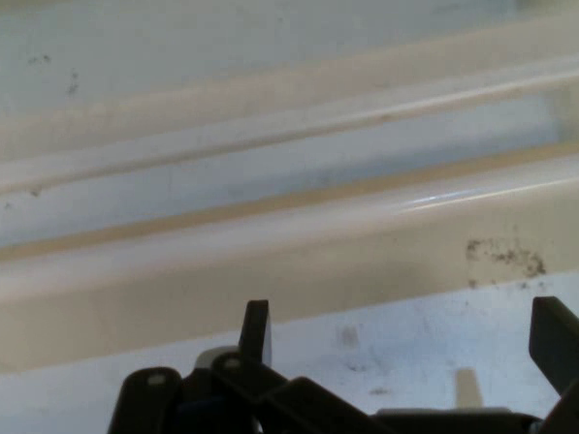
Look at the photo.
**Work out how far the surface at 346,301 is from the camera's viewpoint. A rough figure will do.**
Approx. 0.27 meters

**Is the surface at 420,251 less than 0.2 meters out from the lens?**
No

